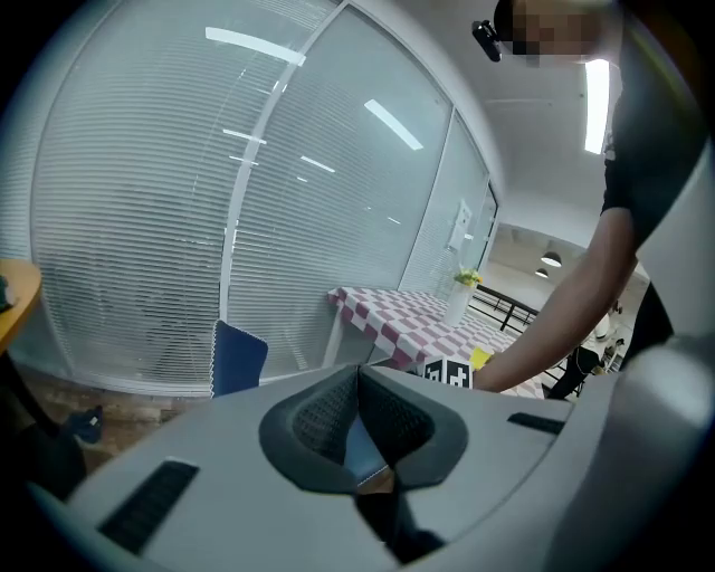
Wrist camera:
Camera distance of the point at column 458, row 197? (Unit: metres) Just the number.
=> 1.44
How far does the point at column 257, row 375 lie from the point of view of this shot? (Unit: metres) Just the number.
=> 0.42
What's the distance to the point at column 483, row 250 from the camera position? (Unit: metres) Just the number.
=> 2.48
